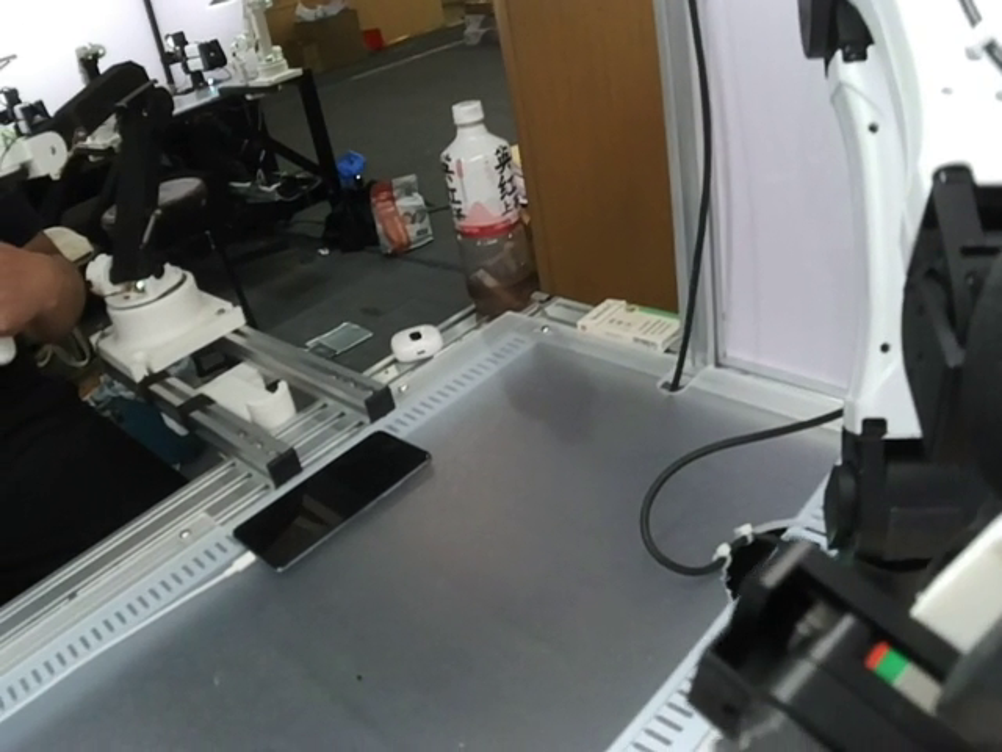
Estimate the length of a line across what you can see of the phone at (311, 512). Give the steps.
Actual size ≈ 16.0 cm
Opposite edges: (255, 552), (410, 445)
Apparent size = √((410 − 255)² + (552 − 445)²) = 188 px
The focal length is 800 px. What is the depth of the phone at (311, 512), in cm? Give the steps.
Depth = focal length × actual size ÷ apparent size = 800 × 16.0 ÷ 188 = 68.1 cm
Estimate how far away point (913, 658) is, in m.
0.110
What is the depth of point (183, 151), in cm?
321.2
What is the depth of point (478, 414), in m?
0.721
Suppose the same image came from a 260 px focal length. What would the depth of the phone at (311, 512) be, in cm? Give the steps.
Depth = focal length × actual size ÷ apparent size = 260 × 16.0 ÷ 188 = 22.1 cm
